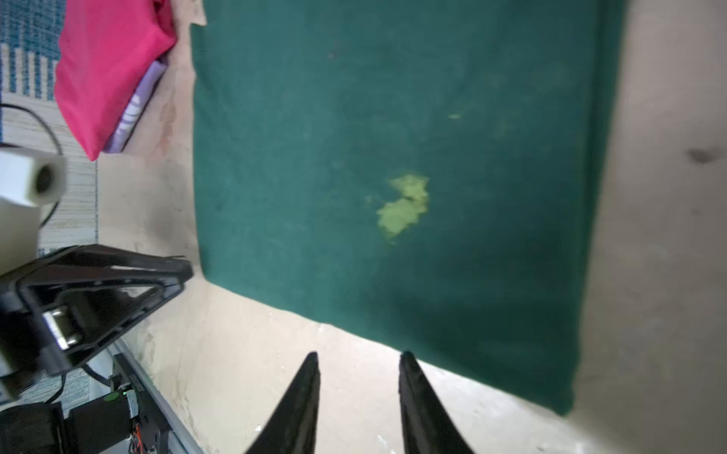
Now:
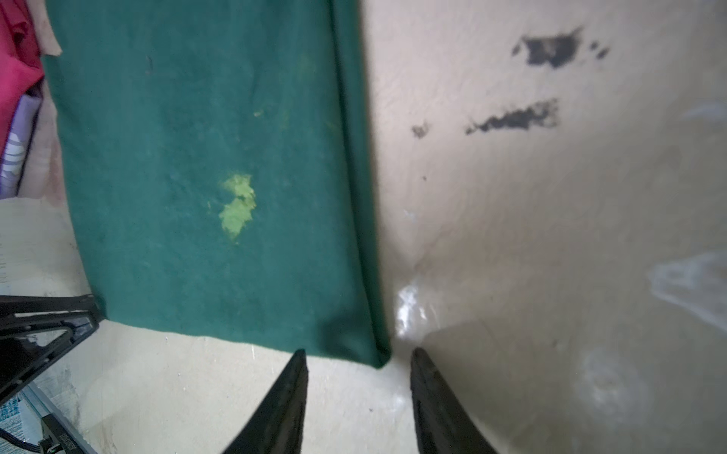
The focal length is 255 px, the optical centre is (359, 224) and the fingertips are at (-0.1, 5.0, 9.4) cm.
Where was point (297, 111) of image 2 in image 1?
[528, 124]
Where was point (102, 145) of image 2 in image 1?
[237, 117]
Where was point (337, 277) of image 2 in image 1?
[525, 302]
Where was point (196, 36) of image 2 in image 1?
[397, 27]
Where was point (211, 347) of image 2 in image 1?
[327, 335]
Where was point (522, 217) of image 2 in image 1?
out of view
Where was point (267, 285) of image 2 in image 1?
[425, 293]
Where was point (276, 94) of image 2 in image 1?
[488, 99]
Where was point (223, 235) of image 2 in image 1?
[377, 232]
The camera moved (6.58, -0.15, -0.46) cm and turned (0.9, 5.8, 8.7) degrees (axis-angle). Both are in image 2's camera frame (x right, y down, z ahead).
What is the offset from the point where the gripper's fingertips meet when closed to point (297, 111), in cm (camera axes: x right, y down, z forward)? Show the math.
Same point in image 1: (528, 124)
Lens distortion: small
Without the rotation = (528, 124) rotated by (-0.9, -5.8, -8.7) degrees = (477, 113)
Shift in x = 477 - 297 = 180 px
Pixels from centre = 477 - 359 = 118 px
Depth = (focal length · move right - pixels from centre · move ahead) / shift = (255 · 6.58 - 118 · (-0.46)) / 180 = (1677.9 - (-54.28)) / 180 = 1732.18 / 180 = 9.6 cm
Right of the camera ≈ -2.3 cm
Down from the camera ≈ -4.0 cm
Offset = (right, down, depth) - fingertips = (-2.3, -4.0, 9.6) - (-0.1, 5.0, 9.4) = (-2.2, -9.0, 0.2) cm
If I closed now, would that point be between the fingertips? no
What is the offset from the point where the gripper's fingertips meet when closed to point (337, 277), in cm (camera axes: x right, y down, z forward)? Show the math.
Same point in image 1: (525, 302)
Lens distortion: small
Without the rotation = (525, 302) rotated by (-0.9, -5.8, -8.7) degrees = (500, 279)
Shift in x = 500 - 337 = 163 px
Pixels from centre = 500 - 359 = 141 px
Depth = (focal length · move right - pixels from centre · move ahead) / shift = (255 · 6.58 - 141 · (-0.46)) / 163 = (1677.9 - (-64.86)) / 163 = 1742.76 / 163 = 10.7 cm
Right of the camera = (x - centre x) · depth / focal length = (337 - 359) · 10.7 / 255 = -0.9 cm
Down from the camera = (y - centre y) · depth / focal length = (277 - 224) · 10.7 / 255 = 2.2 cm
Offset = (right, down, depth) - fingertips = (-0.9, 2.2, 10.7) - (-0.1, 5.0, 9.4) = (-0.8, -2.8, 1.3) cm
If I closed now, would that point be between the fingertips? no
